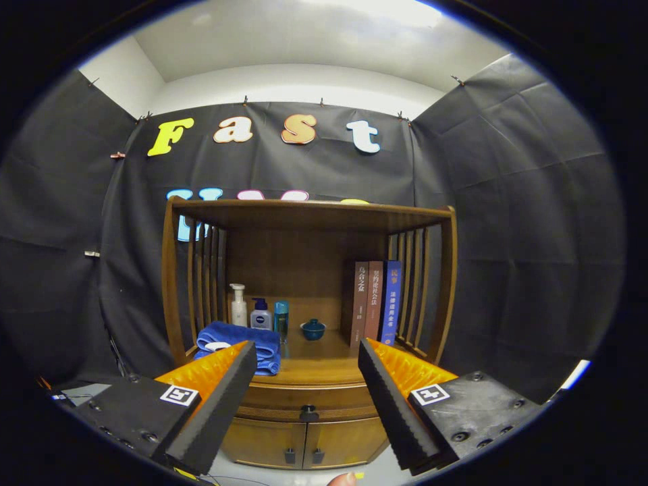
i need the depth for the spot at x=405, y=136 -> 122.0 cm
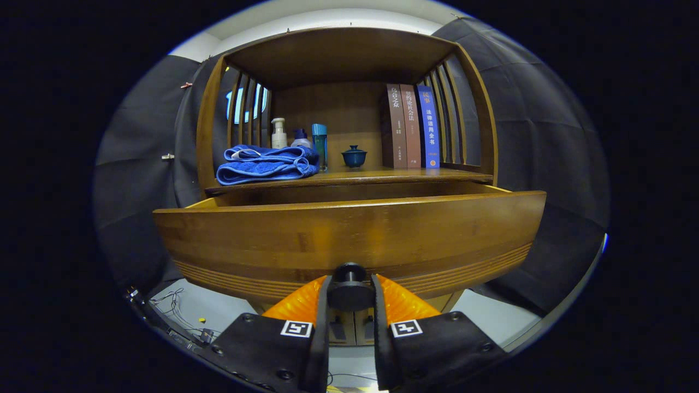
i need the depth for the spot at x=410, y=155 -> 40.9 cm
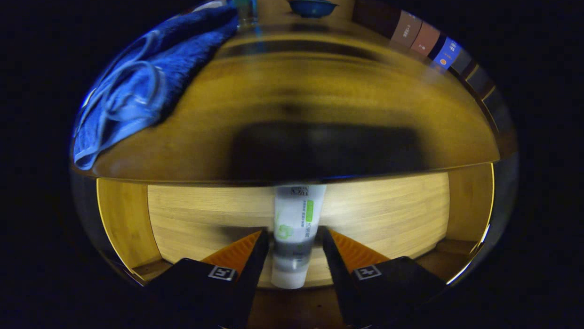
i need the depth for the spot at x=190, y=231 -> 14.6 cm
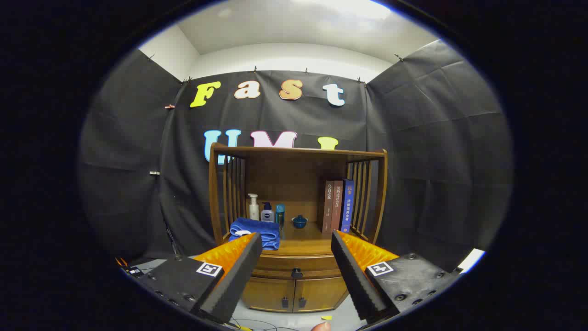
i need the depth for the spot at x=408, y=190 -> 77.3 cm
